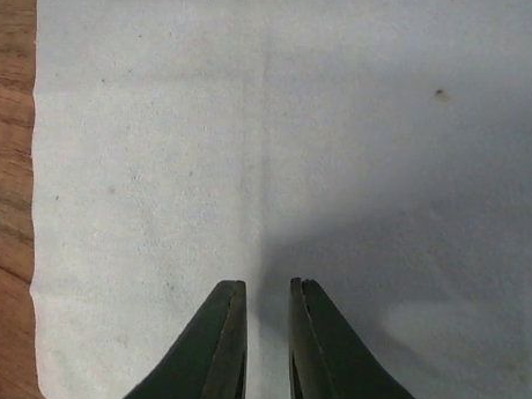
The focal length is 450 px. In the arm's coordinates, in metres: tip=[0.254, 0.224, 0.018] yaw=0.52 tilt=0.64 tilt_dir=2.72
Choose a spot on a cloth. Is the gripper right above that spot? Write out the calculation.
Cloth: at (310, 72)
Going straight down, the gripper lands at: (279, 299)
Offset right in the image: about 0.008 m
Offset up in the image: about 0.051 m
Image right, in the arm's axes = (cos(yaw), sin(yaw)) = (cos(0.52), sin(0.52)) = (0.868, 0.497)
Image up, in the arm's axes = (-sin(yaw), cos(yaw)) = (-0.497, 0.868)
Move = offset right * image right + offset up * image up = 0.008 * (0.868, 0.497) + 0.051 * (-0.497, 0.868) = (-0.018, 0.048) m
Target = tip + move = (0.254, 0.224) + (-0.018, 0.048) = (0.236, 0.272) m
Distance to move = sqrt((-0.018)^2 + 0.048^2) = 0.051 m
Lined up (within 0.02 m)? 0.051 >= 0.02, so no
